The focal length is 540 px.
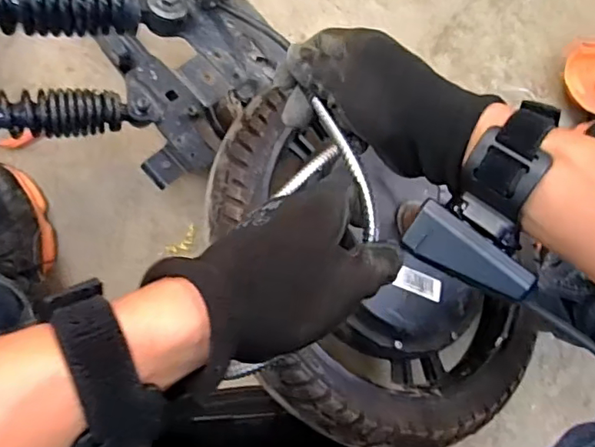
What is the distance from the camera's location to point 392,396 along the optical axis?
19.20 inches

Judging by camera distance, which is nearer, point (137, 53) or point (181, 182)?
point (137, 53)

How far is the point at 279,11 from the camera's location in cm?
65.7

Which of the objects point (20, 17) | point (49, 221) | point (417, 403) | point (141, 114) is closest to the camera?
point (20, 17)

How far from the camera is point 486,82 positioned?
0.695 meters

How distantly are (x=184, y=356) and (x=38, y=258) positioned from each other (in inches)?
16.91

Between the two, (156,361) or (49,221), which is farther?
(49,221)

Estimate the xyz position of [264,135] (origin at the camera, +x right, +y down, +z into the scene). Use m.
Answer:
(-0.030, -0.081, 0.491)

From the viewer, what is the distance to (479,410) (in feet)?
1.678

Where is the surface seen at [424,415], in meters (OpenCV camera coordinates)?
(0.111, 0.162, 0.488)

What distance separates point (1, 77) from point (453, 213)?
57.8 cm

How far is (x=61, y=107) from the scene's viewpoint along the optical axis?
20.20 inches

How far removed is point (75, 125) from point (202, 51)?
0.203m

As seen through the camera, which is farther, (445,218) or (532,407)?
(532,407)

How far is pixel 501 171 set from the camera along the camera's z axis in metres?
0.262

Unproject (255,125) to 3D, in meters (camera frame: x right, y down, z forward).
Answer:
(-0.038, -0.091, 0.489)

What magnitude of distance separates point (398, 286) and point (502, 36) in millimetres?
401

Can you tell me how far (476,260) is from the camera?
287mm

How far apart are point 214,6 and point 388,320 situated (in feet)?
1.001

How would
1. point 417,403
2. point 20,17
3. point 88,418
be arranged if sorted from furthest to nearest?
point 417,403 → point 20,17 → point 88,418

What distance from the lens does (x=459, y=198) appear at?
0.295 meters

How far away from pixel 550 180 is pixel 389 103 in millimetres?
92

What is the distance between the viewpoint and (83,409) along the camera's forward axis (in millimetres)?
206
